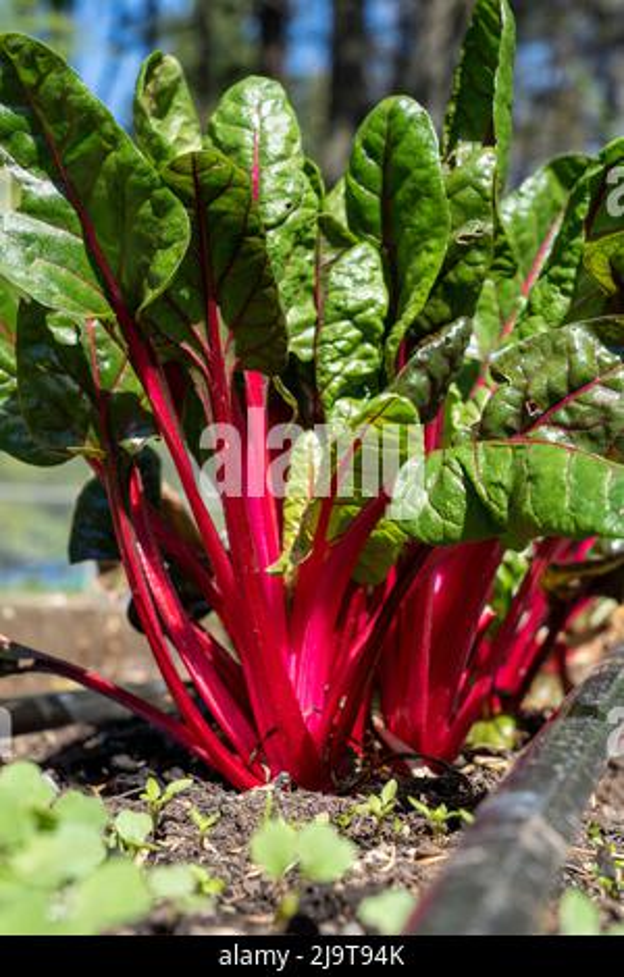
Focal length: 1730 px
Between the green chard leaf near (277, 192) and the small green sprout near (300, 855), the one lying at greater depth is the green chard leaf.
